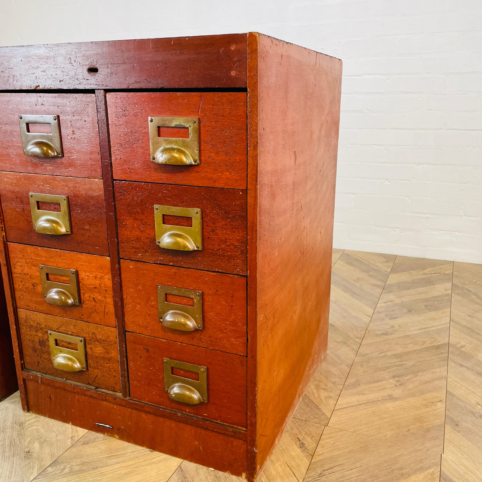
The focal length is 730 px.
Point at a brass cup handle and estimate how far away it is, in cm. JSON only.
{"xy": [174, 156], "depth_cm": 100.6}
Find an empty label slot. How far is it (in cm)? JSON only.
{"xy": [173, 132], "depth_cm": 101.0}
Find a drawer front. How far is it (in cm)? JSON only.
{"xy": [211, 137], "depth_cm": 99.1}
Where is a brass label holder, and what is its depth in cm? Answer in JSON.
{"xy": [174, 144], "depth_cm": 101.0}
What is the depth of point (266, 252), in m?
1.04
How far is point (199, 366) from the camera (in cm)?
110.6
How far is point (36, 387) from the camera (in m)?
1.27
